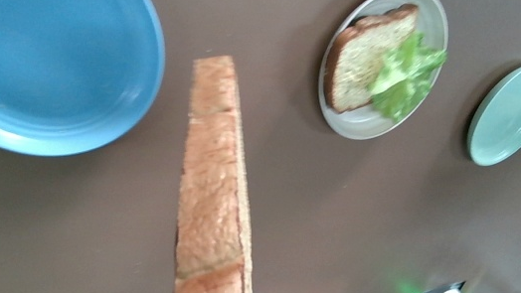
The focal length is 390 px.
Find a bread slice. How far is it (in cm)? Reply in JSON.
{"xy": [354, 59], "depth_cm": 44.7}
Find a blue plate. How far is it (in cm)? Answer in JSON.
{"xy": [49, 56], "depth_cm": 34.5}
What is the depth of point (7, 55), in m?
0.33
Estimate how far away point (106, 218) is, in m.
0.47
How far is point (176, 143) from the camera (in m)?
0.46
